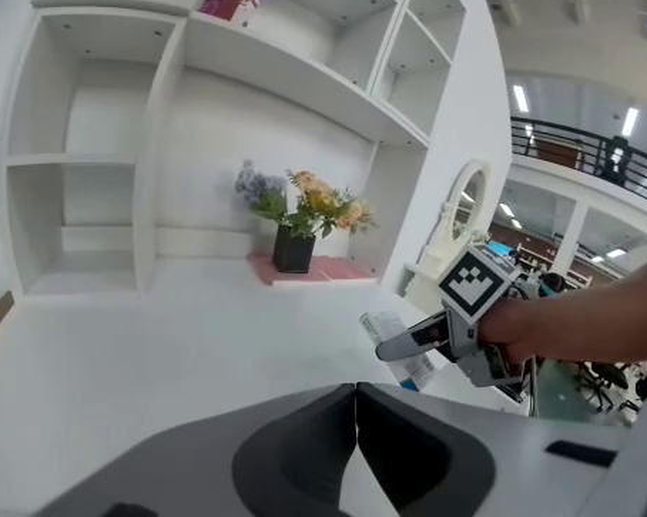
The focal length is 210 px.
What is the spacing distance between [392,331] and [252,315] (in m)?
0.279

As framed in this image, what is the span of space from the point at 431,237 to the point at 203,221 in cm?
125.4

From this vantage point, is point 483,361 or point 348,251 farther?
point 348,251

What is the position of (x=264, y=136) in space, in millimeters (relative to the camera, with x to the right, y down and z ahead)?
(-181, -364, 606)

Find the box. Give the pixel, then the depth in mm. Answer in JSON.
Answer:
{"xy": [382, 325], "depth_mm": 290}

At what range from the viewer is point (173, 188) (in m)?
0.530

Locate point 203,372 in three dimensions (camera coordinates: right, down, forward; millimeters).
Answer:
(-176, 156, 266)

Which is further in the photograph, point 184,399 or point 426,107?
point 426,107

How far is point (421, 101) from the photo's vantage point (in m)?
0.629

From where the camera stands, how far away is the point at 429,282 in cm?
113.1

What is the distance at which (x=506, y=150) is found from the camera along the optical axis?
1.527 metres

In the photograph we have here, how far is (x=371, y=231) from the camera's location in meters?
0.821

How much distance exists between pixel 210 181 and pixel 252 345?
1.561 feet

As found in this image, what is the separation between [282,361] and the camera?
32.7 cm

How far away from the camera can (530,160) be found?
254.0cm

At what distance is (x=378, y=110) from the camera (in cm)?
49.8

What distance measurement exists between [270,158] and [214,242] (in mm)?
302

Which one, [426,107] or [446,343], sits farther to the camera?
[426,107]
